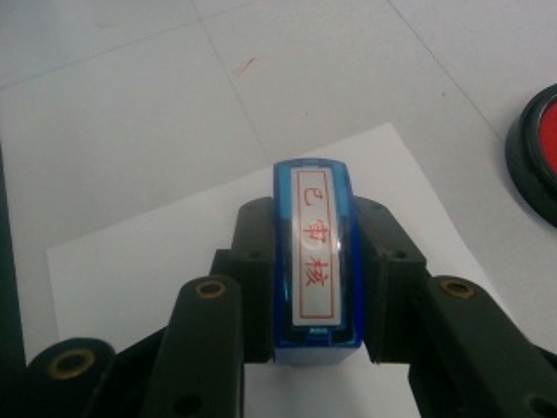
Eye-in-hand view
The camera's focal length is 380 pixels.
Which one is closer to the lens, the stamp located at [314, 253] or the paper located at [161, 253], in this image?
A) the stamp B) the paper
A
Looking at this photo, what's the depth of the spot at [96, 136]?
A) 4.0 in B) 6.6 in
B
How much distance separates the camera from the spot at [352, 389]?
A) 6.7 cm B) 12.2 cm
B
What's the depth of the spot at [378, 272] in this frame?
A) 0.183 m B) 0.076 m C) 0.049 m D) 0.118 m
B
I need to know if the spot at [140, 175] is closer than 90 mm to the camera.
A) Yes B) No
B
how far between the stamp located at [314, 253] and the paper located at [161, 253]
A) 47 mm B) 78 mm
B
